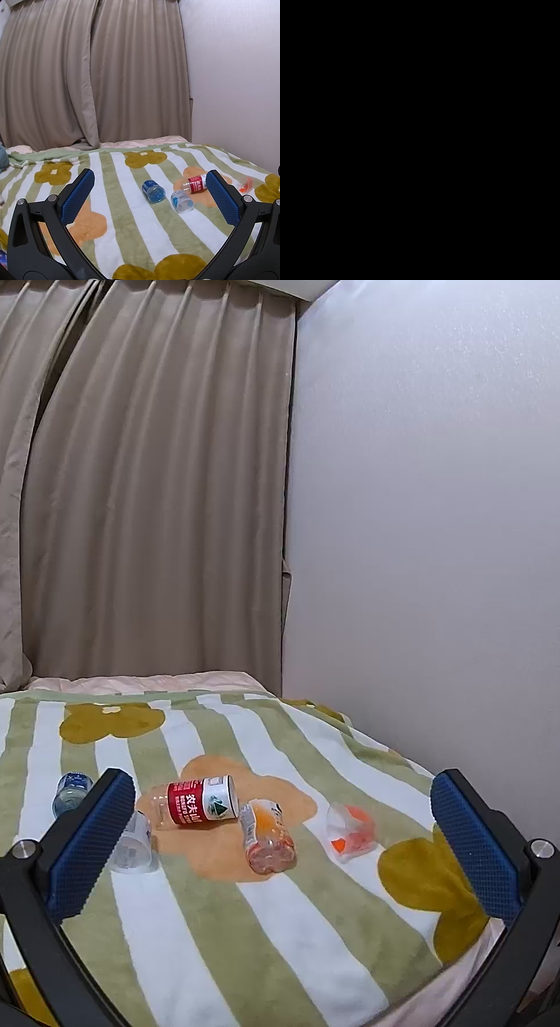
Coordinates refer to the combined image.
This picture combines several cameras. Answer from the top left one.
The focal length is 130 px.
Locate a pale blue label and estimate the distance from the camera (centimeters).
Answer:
(175, 201), 39.6 centimeters

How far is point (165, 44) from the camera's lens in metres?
1.117

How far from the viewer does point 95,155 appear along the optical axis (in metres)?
0.812

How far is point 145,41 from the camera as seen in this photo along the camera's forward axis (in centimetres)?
105.3

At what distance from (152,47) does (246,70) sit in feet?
2.897

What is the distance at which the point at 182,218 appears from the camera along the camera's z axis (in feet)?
1.180

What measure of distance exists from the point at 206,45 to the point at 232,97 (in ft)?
1.837

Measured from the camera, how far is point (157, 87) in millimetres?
1190

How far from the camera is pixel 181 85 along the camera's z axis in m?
1.243

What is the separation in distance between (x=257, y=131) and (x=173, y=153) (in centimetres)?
59.1

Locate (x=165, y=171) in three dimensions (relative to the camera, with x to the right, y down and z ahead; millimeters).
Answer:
(124, 154, 623)

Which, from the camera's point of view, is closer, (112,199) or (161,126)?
(112,199)

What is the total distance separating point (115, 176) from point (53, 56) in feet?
3.617

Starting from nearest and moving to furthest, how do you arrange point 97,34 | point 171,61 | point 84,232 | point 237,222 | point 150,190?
point 237,222 → point 84,232 → point 150,190 → point 97,34 → point 171,61

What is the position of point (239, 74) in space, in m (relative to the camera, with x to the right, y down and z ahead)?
(0.688, -0.459, 0.659)

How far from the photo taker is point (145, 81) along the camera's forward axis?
1150mm

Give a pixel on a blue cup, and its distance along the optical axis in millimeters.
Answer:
(153, 191), 446 millimeters

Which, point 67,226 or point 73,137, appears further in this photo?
point 73,137

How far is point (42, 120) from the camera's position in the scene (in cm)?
92.1

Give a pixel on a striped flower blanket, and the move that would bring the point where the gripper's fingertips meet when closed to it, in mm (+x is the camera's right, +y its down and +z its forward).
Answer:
(129, 217), offset (-49, 226, 250)
